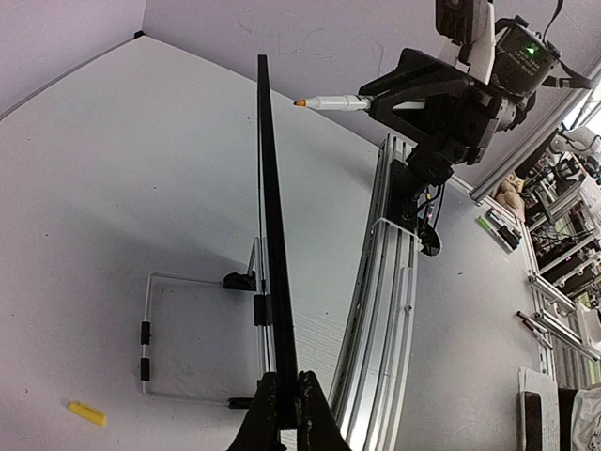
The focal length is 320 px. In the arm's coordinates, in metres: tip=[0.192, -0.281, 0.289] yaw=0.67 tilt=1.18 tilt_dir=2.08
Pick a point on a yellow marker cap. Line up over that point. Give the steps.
Yellow marker cap: at (97, 417)
Going straight down, the gripper lands at: (201, 422)
Error right in the image ~ -0.116 m
Error up in the image ~ -0.019 m
Image right, in the arm's axes = (cos(yaw), sin(yaw)) = (cos(0.67), sin(0.67)) = (0.784, 0.621)
Image up, in the arm's axes = (-sin(yaw), cos(yaw)) = (-0.621, 0.784)
Move = error right * image right + error up * image up = -0.116 * (0.784, 0.621) + (-0.019) * (-0.621, 0.784) = (-0.079, -0.087) m
Goal = tip + move = (0.192, -0.281) + (-0.079, -0.087) = (0.113, -0.368) m
Distance to move = sqrt((-0.079)**2 + (-0.087)**2) = 0.118 m
Lined up to begin with (within 0.02 m)? 0.118 >= 0.02, so no
